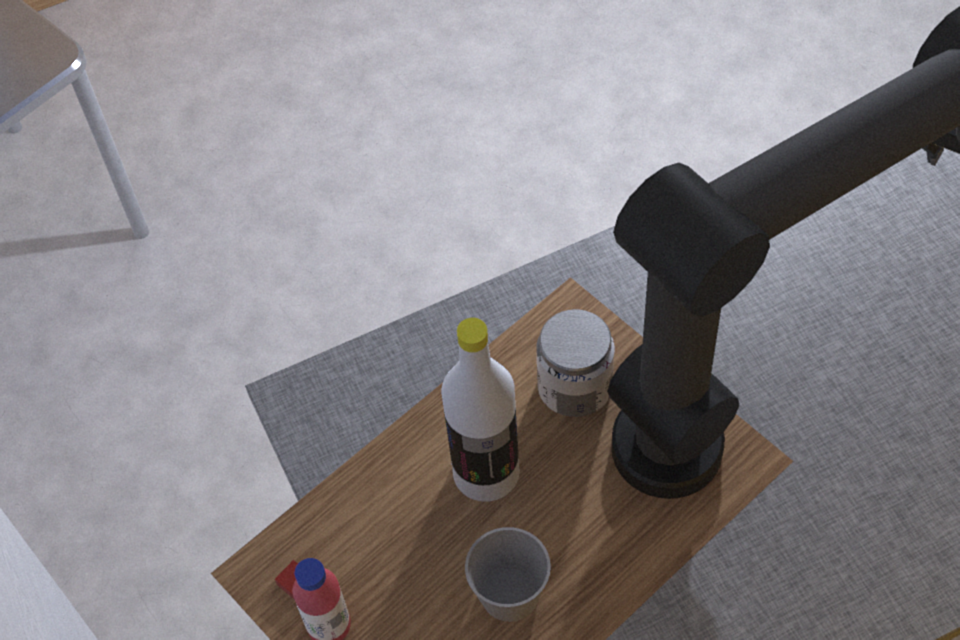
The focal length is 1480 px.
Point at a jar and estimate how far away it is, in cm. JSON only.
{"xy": [574, 363], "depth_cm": 163.9}
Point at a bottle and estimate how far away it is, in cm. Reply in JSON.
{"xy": [320, 601], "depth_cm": 149.8}
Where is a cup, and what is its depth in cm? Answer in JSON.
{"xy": [508, 572], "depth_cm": 161.8}
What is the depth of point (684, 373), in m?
1.478
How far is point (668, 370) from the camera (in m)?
1.477
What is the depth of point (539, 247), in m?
2.624
